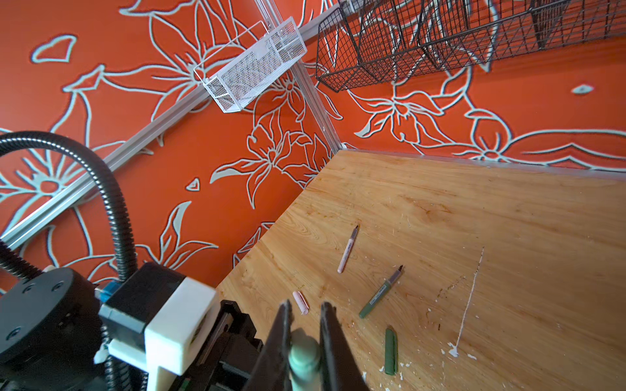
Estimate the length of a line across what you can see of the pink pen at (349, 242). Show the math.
Actual size ≈ 12.3 cm
Endpoints: (339, 272), (357, 224)
Size in the image = √((357 - 339)² + (272 - 224)²) = 51 px
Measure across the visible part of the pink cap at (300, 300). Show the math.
Actual size ≈ 5.3 cm
Endpoints: (296, 290), (307, 313)
Size in the image = √((307 - 296)² + (313 - 290)²) = 25 px
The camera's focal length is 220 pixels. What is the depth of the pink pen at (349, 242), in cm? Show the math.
Depth = focal length · actual size / size in the image = 220 · 12.3 / 51 = 53.1 cm
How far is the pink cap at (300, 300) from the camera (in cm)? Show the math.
Depth = focal length · actual size / size in the image = 220 · 5.3 / 25 = 46.6 cm
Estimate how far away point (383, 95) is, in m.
0.60
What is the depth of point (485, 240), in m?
0.39
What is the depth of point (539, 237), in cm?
35.2
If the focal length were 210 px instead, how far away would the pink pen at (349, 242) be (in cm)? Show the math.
Depth = focal length · actual size / size in the image = 210 · 12.3 / 51 = 50.6 cm
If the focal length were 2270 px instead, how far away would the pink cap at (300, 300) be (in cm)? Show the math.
Depth = focal length · actual size / size in the image = 2270 · 5.3 / 25 = 481.2 cm
